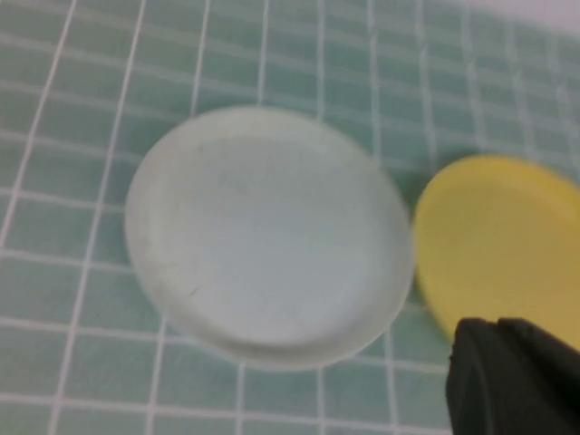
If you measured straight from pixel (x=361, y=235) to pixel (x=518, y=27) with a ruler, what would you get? 320 mm.
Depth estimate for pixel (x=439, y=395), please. 356 mm.
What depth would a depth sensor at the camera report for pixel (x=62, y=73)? 391 mm.
